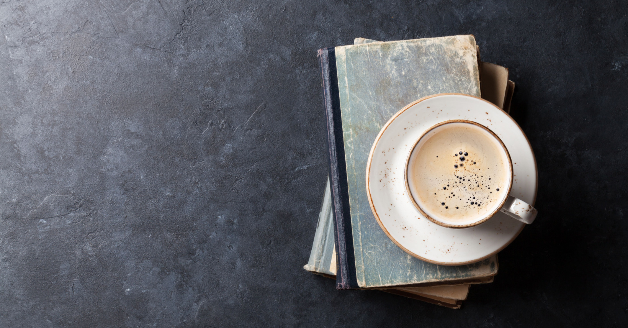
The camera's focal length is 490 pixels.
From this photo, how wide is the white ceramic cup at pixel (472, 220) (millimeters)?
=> Roughly 82 mm
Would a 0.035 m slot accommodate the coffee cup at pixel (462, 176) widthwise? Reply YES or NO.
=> NO
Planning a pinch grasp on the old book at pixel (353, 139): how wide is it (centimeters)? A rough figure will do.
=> Roughly 15 cm
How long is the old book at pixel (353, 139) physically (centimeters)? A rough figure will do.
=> Roughly 23 cm
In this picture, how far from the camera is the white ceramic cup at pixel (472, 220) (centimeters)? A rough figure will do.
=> Roughly 39 cm
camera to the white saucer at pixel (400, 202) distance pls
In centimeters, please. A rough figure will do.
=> Roughly 42 cm
